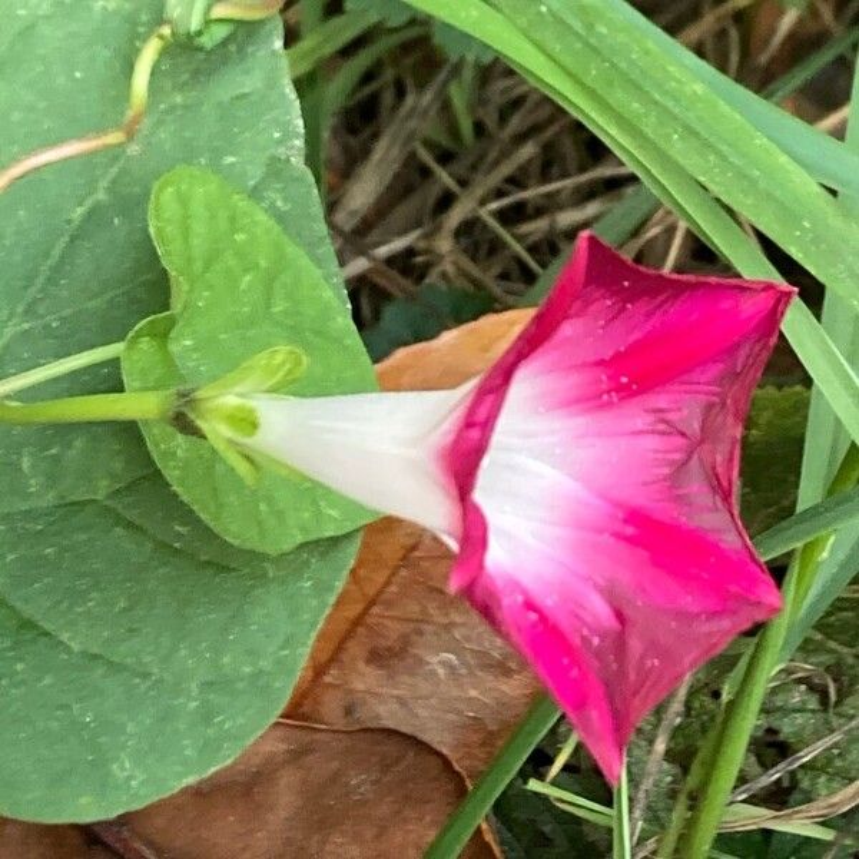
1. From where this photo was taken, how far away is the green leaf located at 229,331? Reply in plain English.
It's about 8.0 inches away.
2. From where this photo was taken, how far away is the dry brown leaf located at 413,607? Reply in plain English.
It's about 9.4 inches away.
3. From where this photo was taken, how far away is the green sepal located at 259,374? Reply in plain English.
It's about 7.0 inches away.
